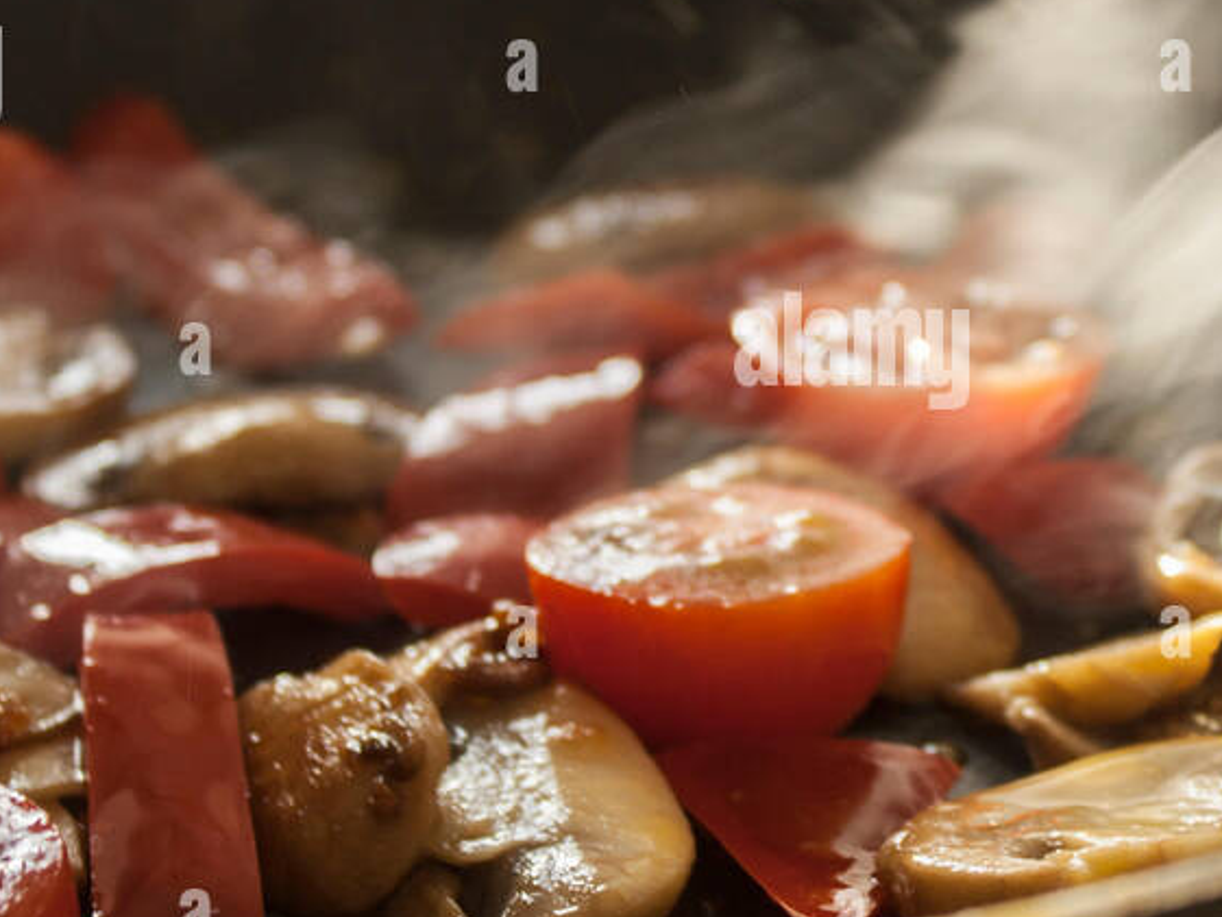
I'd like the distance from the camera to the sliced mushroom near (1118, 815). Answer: The depth is 10.7 inches.
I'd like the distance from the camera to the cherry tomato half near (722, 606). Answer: The depth is 11.4 inches.
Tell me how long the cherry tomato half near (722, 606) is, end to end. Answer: 1.2 inches or so.
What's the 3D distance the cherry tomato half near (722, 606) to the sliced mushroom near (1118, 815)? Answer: Just about 1.6 inches.
